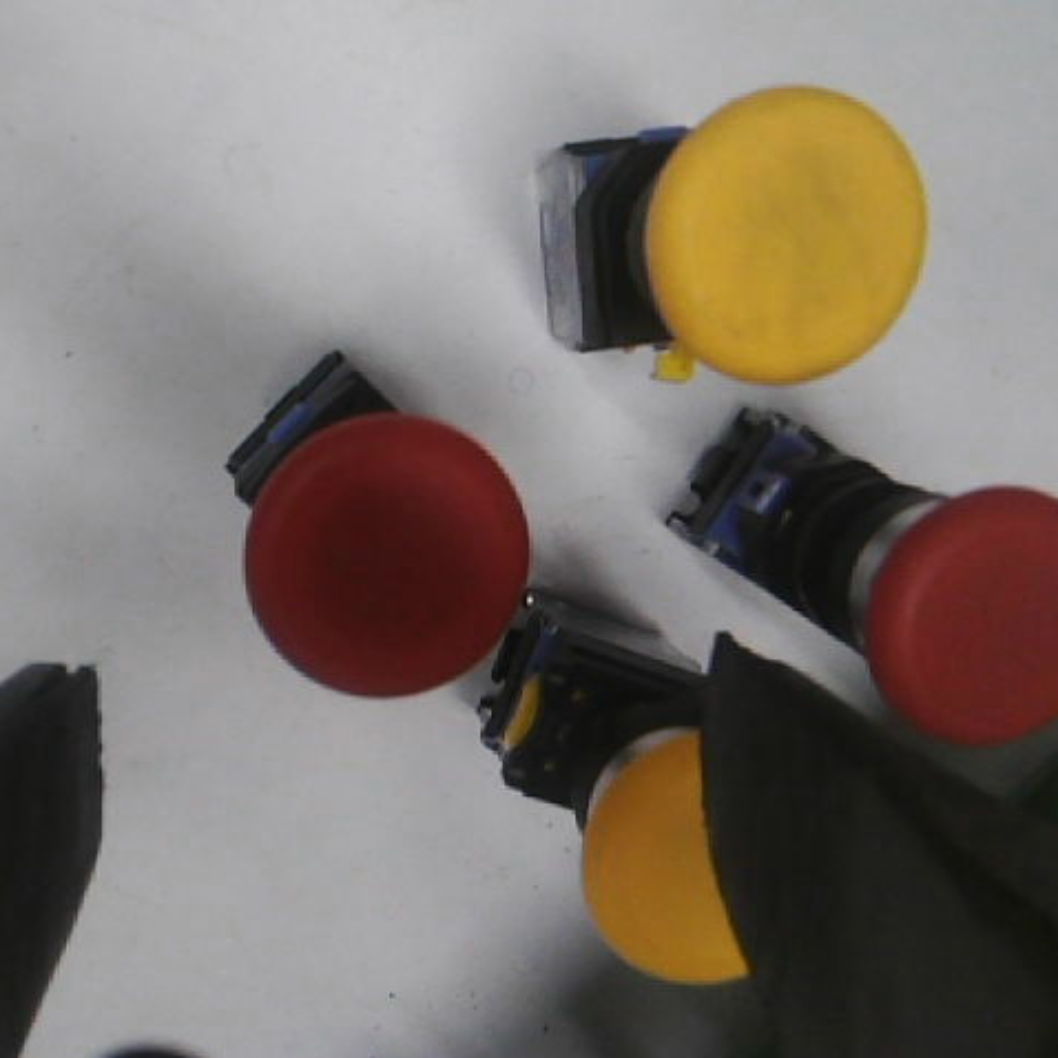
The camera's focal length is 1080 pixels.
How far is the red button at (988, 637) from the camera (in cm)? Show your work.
Real span ≈ 3.8 cm
Edges: (988, 490), (988, 742)
Span in pixels = 742 − 490 = 252 px
Distance = focal length × real span / span in pixels = 1080 × 3.8 / 252 = 16.3 cm
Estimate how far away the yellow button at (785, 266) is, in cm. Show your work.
Real span ≈ 3.8 cm
Edges: (785, 87), (785, 381)
Span in pixels = 381 − 87 = 294 px
Distance = focal length × real span / span in pixels = 1080 × 3.8 / 294 = 14.0 cm
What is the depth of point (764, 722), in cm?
10.7
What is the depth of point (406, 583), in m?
0.144
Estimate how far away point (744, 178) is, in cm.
14.1
